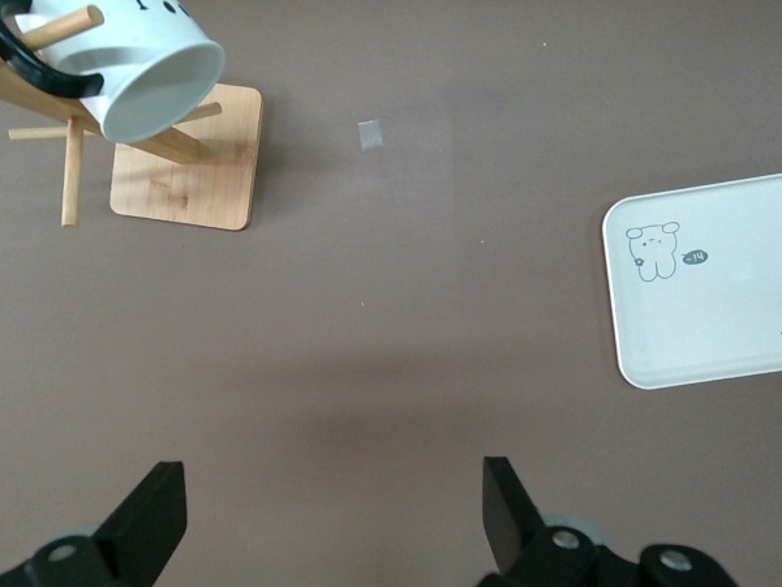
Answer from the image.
Does the end effector have to travel left to line up with the black loop handle at (1, 5)?
A. No B. Yes
B.
distance camera the white cup at (144, 68)
A. 198.1 cm B. 26.3 cm C. 101.0 cm D. 51.5 cm
B.
How far in front of the tool tip does the black loop handle at (1, 5) sit along the approach axis, ignoring sideways offset?
A. 6.3 cm B. 4.2 cm C. 2.8 cm D. 9.4 cm
D.
Relative to the TCP, is the white cup at (144, 68) off to the right?
A. No B. Yes
A.
In the image, to point at the black loop handle at (1, 5), up or down for the end effector?
A. down B. up
B.
